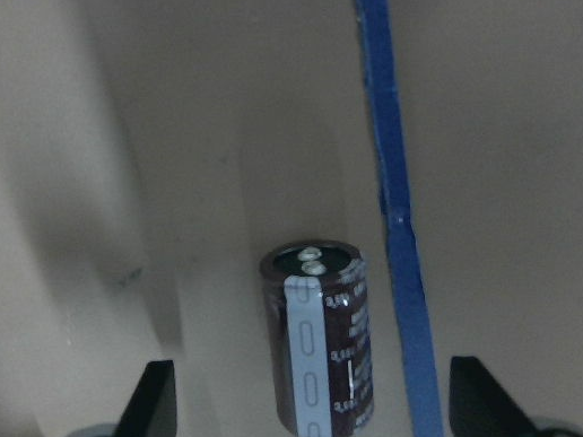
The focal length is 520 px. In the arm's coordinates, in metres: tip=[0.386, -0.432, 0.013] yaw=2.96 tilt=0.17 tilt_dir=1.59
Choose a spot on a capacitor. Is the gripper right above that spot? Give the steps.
Capacitor: at (314, 279)
Going straight down, the gripper lands at: (309, 377)
Offset right in the picture ≈ 0.000 m
Offset up in the picture ≈ 0.040 m
Picture right, in the arm's axes = (cos(yaw), sin(yaw)) = (cos(2.96), sin(2.96)) = (-0.984, 0.181)
Picture up, in the arm's axes = (-sin(yaw), cos(yaw)) = (-0.181, -0.984)
Move = offset right · picture right + offset up · picture up = 0.000 · (-0.984, 0.181) + 0.040 · (-0.181, -0.984) = (-0.007, -0.039) m
Target = tip + move = (0.386, -0.432) + (-0.007, -0.039) = (0.379, -0.471) m
Distance to move = √((-0.007)² + (-0.039)²) = 0.040 m
Lined up (within 0.02 m)? 0.040 ≥ 0.02, so no
